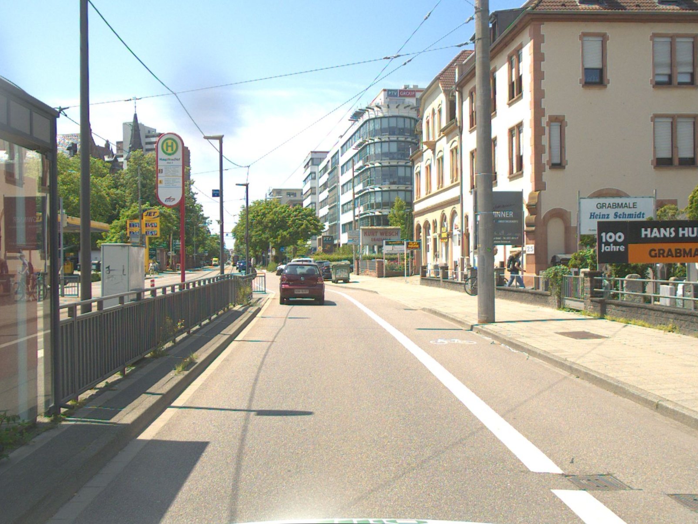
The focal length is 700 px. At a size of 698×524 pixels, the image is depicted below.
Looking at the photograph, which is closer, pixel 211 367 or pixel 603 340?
pixel 211 367

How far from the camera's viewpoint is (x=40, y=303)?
19.1ft

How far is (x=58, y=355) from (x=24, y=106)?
2.03 meters

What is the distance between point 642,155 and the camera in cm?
3083

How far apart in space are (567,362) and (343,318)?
30.9ft

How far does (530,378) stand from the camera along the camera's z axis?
9.48m

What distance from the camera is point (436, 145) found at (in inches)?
1945

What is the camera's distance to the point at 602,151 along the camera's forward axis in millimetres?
30617

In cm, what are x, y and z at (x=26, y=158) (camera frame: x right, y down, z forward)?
(-259, -79, 561)

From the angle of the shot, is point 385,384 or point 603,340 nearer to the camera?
point 385,384

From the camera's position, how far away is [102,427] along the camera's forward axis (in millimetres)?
5935

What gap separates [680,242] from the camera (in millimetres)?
17465

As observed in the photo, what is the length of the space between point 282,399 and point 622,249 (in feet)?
40.4

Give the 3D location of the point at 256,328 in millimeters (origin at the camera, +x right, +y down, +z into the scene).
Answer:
(-2118, 1442, 16127)

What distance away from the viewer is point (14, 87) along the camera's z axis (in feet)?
19.7

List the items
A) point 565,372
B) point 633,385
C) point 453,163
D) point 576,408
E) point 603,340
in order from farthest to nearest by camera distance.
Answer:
point 453,163
point 603,340
point 565,372
point 633,385
point 576,408

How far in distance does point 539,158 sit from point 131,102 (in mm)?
18844

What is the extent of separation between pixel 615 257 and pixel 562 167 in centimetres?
1416

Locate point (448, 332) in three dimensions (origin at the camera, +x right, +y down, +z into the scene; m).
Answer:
(2.17, 1.47, 15.40)

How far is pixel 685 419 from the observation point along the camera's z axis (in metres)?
7.10

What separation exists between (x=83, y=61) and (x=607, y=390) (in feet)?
23.2

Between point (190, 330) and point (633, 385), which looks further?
point (190, 330)

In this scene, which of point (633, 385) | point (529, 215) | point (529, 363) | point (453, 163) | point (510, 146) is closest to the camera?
point (633, 385)
